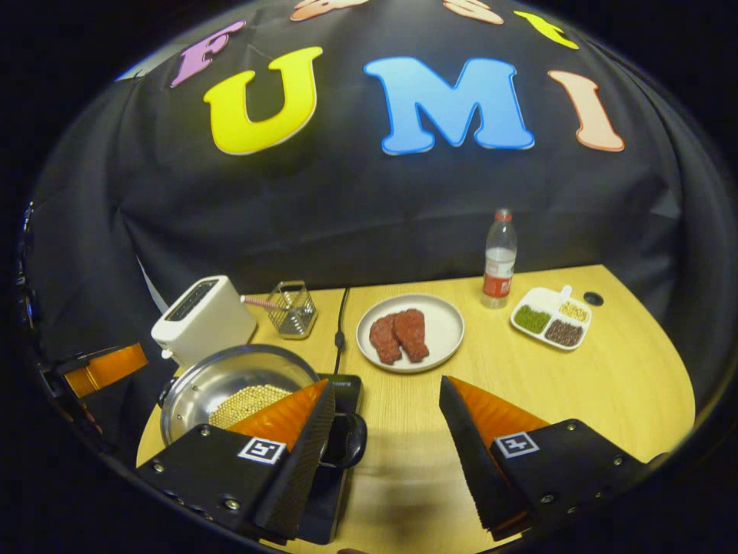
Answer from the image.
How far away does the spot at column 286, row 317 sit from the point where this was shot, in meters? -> approximately 0.523 m
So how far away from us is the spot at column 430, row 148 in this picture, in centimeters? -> approximately 42.7 cm
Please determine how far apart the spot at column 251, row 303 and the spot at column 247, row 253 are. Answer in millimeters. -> approximately 236 mm
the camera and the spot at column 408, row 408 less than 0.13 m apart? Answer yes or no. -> no
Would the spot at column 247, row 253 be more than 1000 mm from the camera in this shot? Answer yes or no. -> no
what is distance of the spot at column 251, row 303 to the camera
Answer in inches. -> approximately 17.1 in
